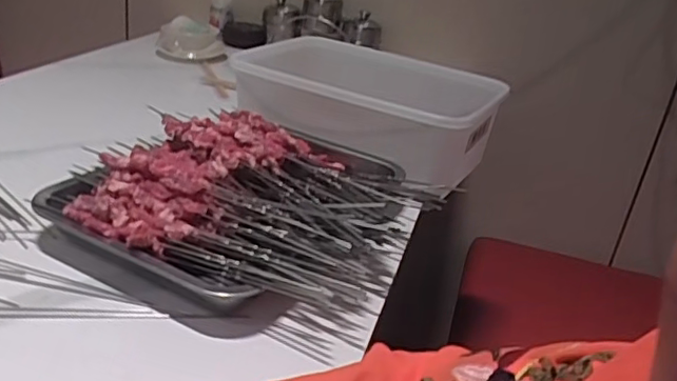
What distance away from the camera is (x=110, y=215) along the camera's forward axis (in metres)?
0.56

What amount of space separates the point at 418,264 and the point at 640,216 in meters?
0.52

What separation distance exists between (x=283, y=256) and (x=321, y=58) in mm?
659

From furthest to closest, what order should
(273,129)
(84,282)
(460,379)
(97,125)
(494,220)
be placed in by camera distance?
(494,220) > (97,125) > (273,129) > (84,282) > (460,379)

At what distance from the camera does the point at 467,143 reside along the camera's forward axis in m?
0.81

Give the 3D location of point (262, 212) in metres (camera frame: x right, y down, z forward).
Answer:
(-0.071, 0.020, 0.583)

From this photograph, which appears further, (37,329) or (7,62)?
(7,62)

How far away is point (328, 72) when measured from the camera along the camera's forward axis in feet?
3.75

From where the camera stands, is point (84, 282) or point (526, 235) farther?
point (526, 235)

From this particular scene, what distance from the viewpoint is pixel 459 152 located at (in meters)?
0.82

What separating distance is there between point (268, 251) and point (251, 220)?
0.04m

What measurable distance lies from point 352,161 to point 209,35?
699 millimetres

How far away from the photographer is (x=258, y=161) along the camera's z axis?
65.1 cm

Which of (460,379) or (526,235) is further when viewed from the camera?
(526,235)

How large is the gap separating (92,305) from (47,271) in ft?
0.22

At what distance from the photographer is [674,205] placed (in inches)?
56.15

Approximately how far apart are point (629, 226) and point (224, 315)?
1.10 meters

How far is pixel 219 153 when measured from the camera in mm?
640

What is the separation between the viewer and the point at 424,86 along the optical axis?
3.597ft

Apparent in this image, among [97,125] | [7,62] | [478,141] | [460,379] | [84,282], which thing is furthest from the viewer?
[7,62]

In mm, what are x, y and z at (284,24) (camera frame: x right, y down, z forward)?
(-137, -420, 1582)

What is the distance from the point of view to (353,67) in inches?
43.67

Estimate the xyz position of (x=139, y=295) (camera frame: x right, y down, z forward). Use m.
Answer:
(-0.172, 0.091, 0.541)
